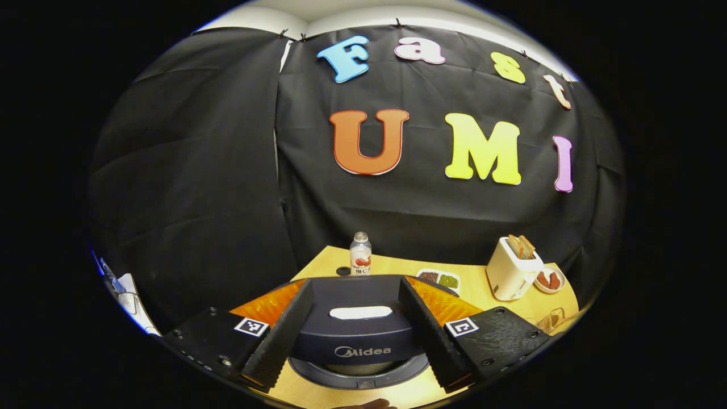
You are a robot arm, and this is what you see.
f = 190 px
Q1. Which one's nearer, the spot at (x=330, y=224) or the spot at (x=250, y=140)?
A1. the spot at (x=250, y=140)

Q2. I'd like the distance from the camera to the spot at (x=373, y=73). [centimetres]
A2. 57.0 cm

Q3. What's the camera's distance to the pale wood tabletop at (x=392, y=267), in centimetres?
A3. 62.0 cm

